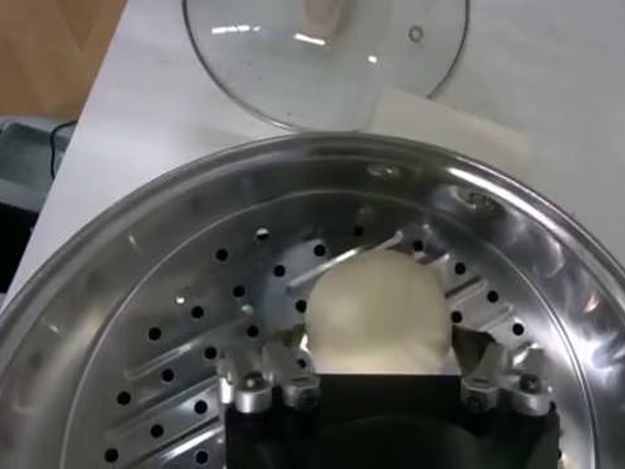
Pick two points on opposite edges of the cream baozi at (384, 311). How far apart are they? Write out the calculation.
True span ~ 8.0 cm
Edge pixels: (305, 311), (449, 311)
Span in pixels = 449 - 305 = 144 px
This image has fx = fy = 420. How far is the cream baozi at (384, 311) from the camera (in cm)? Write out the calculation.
Distance = focal length * true span / span in pixels = 420 * 8.0 / 144 = 23.3 cm
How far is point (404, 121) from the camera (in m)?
0.203
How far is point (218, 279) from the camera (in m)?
0.232
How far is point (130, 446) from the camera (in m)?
0.216
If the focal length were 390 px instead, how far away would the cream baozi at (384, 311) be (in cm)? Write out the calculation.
Distance = focal length * true span / span in pixels = 390 * 8.0 / 144 = 21.7 cm
